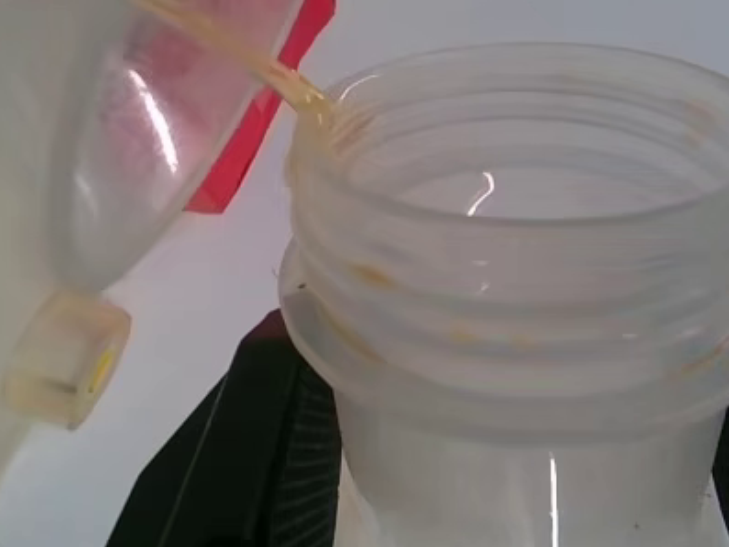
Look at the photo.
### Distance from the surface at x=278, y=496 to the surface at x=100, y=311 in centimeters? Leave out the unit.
48.8

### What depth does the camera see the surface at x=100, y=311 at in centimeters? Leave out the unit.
51.9

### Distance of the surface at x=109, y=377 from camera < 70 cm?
Yes.

